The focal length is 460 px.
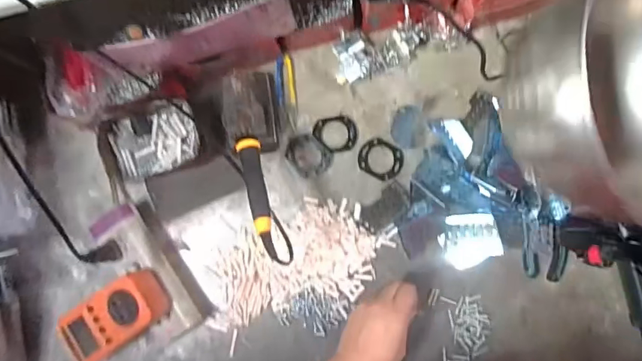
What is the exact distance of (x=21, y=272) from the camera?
0.606m

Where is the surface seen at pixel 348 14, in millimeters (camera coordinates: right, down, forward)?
(37, -208, 559)

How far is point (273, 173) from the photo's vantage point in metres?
0.610

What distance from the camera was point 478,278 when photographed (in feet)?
1.841

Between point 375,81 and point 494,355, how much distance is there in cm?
38.4

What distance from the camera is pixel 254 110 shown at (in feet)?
1.951

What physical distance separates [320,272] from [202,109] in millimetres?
263

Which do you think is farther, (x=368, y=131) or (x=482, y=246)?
(x=368, y=131)

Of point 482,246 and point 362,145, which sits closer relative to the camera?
point 482,246

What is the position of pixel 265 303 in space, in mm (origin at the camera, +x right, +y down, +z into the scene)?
(-66, 153, 592)

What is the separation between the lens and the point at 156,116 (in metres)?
0.604

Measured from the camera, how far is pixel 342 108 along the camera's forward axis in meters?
0.607

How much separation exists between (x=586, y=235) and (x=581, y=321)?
11.5cm

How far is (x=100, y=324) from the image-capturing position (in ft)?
1.832

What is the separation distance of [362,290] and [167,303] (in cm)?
23.0

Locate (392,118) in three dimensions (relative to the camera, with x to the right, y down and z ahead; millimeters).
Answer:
(99, -84, 601)

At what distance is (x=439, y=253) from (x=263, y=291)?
0.744ft

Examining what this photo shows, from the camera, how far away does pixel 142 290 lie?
563mm

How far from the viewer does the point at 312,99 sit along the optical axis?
0.611 meters

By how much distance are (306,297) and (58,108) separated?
34.7cm
